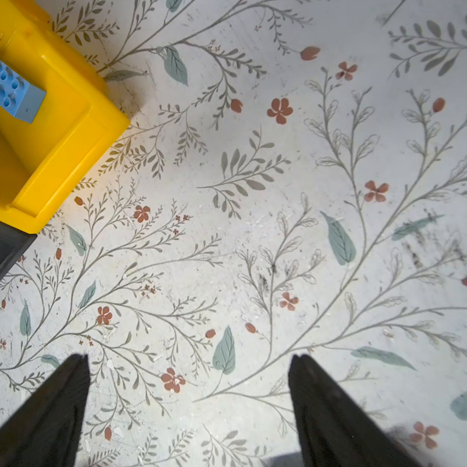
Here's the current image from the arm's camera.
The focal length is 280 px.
Q: Find the gripper displacement, left-right and up-down in the camera view, that aligns it with the yellow bin at (107, 123). I need it in mm. No need to be exact.
A: Slide 62 mm left and 50 mm up.
Q: Would a 260 mm advance of the TCP along its approach vector fall short of the yellow bin at (107, 123)? True or false?
A: False
